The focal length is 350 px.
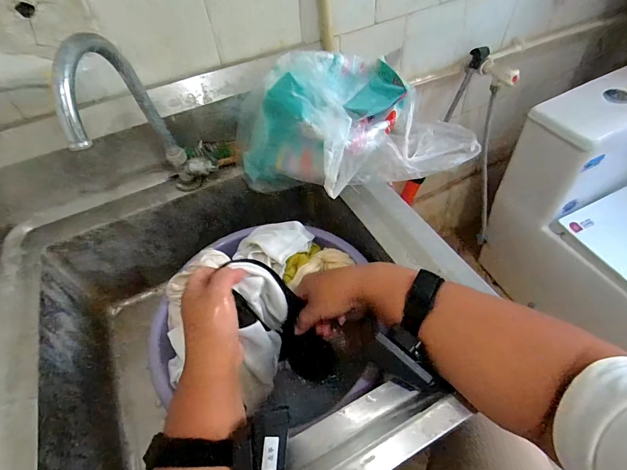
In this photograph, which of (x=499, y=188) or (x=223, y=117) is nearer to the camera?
(x=223, y=117)

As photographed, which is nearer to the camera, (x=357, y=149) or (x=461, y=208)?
(x=357, y=149)

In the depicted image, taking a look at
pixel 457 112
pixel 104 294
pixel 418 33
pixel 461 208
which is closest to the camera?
pixel 104 294

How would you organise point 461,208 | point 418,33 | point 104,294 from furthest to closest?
point 461,208
point 418,33
point 104,294

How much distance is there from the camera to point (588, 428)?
0.252m

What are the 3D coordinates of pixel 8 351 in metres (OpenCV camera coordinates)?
(-0.363, 0.139, 0.419)

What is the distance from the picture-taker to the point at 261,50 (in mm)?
603

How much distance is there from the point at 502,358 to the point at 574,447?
2.93 inches

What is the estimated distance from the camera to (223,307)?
0.341 meters

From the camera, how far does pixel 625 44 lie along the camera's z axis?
850mm

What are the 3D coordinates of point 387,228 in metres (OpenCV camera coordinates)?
(0.105, -0.009, 0.495)

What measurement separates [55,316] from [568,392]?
0.606 meters

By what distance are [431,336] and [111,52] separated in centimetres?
45.7

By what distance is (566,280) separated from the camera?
3.058ft

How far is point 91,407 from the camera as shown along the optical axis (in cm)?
48.9

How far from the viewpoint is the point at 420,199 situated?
1.159 metres

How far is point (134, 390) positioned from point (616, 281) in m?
1.035

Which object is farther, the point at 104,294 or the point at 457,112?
the point at 457,112

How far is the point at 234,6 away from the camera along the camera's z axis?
547mm

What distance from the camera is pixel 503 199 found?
1.004 meters

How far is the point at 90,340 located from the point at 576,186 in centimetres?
107.8

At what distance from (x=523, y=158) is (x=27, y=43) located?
1.013 meters

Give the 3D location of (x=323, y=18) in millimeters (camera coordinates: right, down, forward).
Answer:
(17, -366, 595)
